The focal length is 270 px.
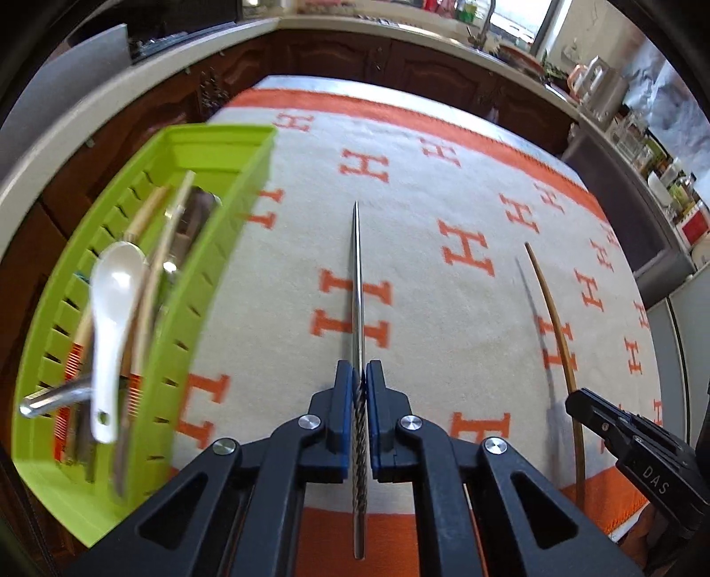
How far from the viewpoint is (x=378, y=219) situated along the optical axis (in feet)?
0.675

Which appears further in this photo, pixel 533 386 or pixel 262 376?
pixel 533 386

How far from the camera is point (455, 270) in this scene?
19.5 centimetres

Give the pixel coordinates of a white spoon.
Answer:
[111,310]

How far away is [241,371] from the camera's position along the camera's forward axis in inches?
5.49

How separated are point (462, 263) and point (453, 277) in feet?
0.057

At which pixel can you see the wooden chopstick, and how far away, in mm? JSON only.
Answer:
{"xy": [554, 319], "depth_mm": 174}

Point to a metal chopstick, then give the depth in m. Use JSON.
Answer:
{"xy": [357, 284], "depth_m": 0.168}

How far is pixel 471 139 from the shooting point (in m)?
0.319

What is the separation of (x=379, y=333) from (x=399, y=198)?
0.410 ft

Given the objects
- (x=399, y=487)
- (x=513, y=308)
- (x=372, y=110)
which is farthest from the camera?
(x=372, y=110)

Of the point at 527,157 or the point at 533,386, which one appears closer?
the point at 533,386

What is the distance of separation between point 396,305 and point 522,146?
0.456m

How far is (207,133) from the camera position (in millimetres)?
178

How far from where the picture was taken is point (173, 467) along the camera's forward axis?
0.105m

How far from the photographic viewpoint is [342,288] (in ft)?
0.567

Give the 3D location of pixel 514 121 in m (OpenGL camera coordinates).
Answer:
(0.579, 0.643, -0.695)

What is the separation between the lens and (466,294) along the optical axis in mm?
187

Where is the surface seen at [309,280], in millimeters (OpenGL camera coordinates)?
(-27, 13, -172)

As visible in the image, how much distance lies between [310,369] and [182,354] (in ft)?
0.234

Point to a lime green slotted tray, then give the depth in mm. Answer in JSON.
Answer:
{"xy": [221, 248], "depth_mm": 149}
